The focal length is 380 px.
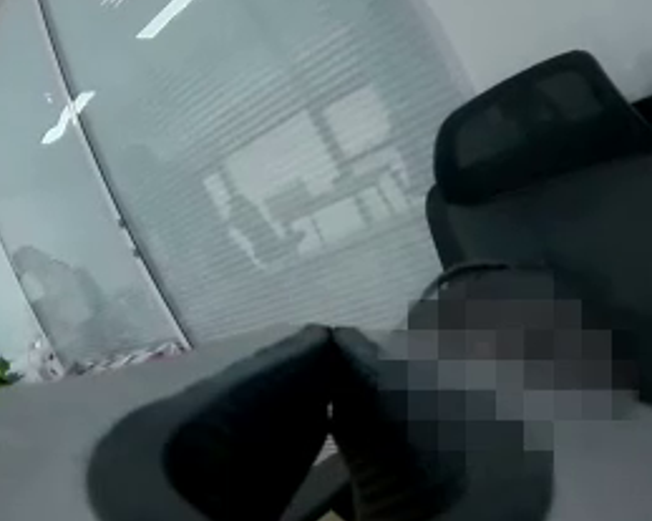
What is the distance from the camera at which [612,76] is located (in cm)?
50.9

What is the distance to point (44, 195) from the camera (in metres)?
1.33

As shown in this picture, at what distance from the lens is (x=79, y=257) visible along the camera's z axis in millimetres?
1365

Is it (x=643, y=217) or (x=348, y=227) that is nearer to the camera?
(x=643, y=217)

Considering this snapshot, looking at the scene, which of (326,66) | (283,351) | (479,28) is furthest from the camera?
(326,66)

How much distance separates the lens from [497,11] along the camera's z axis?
549 millimetres

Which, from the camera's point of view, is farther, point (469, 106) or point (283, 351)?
point (469, 106)

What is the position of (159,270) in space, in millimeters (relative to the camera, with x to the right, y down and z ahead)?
(-525, 50, 1191)

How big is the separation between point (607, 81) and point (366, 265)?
24.66 inches

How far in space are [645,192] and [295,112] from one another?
686mm

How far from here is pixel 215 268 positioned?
3.582 feet

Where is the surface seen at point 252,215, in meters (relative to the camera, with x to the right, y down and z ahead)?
(-0.187, -0.111, 0.967)

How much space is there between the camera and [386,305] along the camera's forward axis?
3.055ft

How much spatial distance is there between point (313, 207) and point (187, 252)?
450 millimetres

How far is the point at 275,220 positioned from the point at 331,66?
1.314 feet

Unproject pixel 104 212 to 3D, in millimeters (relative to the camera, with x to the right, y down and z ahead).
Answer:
(-751, -127, 1199)

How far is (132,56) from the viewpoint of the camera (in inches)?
35.86

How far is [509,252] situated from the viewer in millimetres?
605

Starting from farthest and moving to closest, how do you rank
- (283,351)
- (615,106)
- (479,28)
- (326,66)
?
1. (326,66)
2. (479,28)
3. (615,106)
4. (283,351)

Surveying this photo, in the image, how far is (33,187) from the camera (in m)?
1.34

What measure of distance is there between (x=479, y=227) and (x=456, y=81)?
0.934ft

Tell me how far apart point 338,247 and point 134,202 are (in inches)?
26.46

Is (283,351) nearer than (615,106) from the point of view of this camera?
Yes
